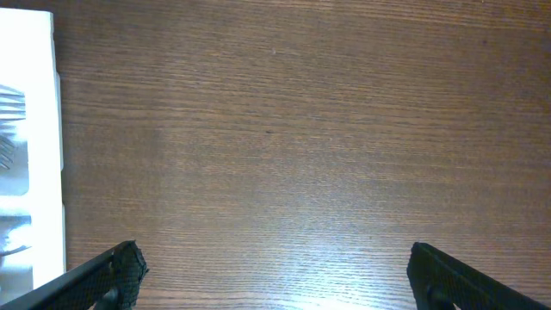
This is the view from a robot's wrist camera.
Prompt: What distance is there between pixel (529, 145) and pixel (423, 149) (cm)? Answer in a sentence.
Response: The estimated distance from pixel (423, 149) to pixel (529, 145) is 11 centimetres.

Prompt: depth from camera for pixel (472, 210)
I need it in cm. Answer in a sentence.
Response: Pixel (472, 210) appears at a camera distance of 26 centimetres.

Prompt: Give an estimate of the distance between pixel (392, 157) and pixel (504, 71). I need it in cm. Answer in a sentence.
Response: The distance from pixel (392, 157) to pixel (504, 71) is 13 centimetres.

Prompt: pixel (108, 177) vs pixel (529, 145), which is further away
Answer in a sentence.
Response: As for pixel (108, 177) and pixel (529, 145), the farther away is pixel (529, 145).

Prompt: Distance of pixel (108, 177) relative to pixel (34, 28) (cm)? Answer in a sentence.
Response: From pixel (34, 28) to pixel (108, 177) it is 11 centimetres.

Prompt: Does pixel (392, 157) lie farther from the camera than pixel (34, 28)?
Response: yes

